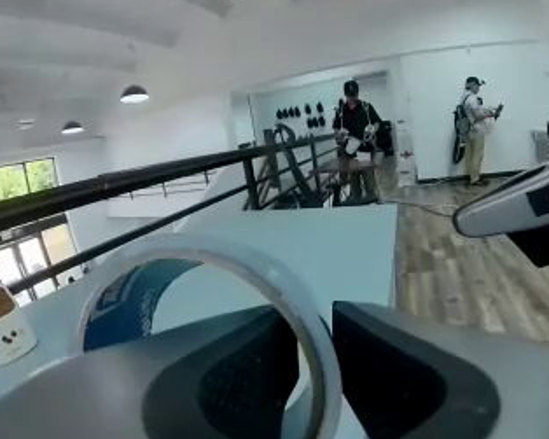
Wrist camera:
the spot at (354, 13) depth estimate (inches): 138.9
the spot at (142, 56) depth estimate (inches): 199.3
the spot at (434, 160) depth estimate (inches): 152.7
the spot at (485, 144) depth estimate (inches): 132.7
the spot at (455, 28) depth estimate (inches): 114.8
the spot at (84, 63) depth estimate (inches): 162.2
